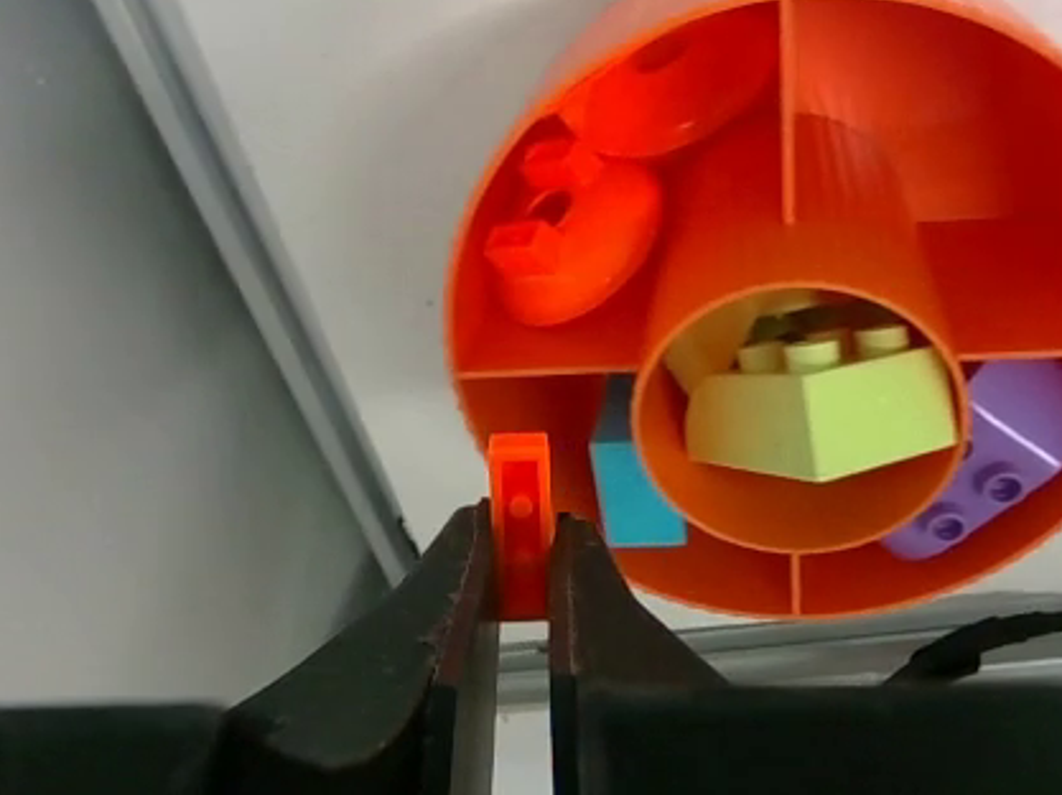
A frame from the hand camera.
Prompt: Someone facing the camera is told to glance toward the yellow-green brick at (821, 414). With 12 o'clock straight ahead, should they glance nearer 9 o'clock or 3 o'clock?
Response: 9 o'clock

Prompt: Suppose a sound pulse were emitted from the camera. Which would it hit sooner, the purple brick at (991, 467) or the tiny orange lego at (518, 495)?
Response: the tiny orange lego

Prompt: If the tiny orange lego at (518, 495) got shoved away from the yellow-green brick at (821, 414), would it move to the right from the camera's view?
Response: no

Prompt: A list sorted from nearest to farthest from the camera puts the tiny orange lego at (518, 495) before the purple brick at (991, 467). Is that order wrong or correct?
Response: correct

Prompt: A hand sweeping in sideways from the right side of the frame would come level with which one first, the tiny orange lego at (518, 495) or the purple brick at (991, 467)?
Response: the purple brick

